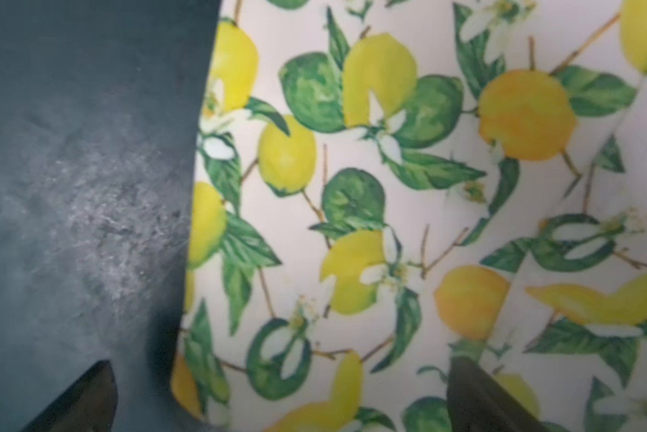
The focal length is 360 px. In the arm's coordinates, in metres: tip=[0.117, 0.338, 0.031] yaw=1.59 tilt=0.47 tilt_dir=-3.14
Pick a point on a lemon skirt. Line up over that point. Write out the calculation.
Lemon skirt: pixel (477, 139)
Going straight down, the gripper lands at: (274, 349)
Gap right in the picture ≈ 0.061 m
Gap up in the picture ≈ 0.060 m
Picture right, in the arm's axes = (cos(yaw), sin(yaw)) = (cos(1.59), sin(1.59)) = (-0.019, 1.000)
Picture up, in the arm's axes = (-sin(yaw), cos(yaw)) = (-1.000, -0.019)
Move = gap right × picture right + gap up × picture up = 0.061 × (-0.019, 1.000) + 0.060 × (-1.000, -0.019) = (-0.061, 0.060) m
Goal = tip + move = (0.117, 0.338) + (-0.061, 0.060) = (0.056, 0.398) m
Length of the move = √((-0.061)² + 0.060²) = 0.086 m
Lined up before the move (within 0.02 m)? 0.086 ≥ 0.02, so no
